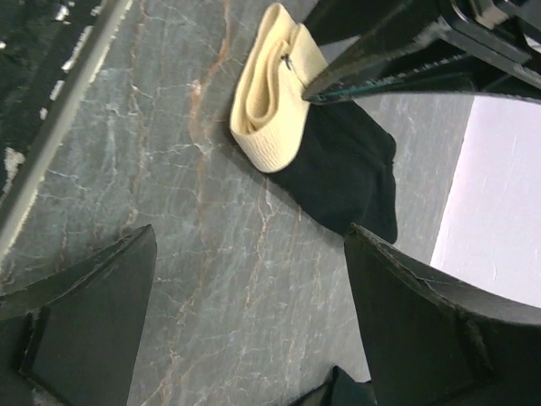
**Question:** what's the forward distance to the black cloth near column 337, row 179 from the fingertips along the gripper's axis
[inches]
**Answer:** 2.9 inches

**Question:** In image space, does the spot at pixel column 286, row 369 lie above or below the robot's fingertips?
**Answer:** below

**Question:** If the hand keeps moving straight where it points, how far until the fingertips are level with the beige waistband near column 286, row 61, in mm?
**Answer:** 83 millimetres

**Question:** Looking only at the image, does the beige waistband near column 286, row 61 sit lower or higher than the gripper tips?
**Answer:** higher

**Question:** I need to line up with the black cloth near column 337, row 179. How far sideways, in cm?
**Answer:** right by 5.2 centimetres

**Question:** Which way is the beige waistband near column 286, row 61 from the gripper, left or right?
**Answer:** right

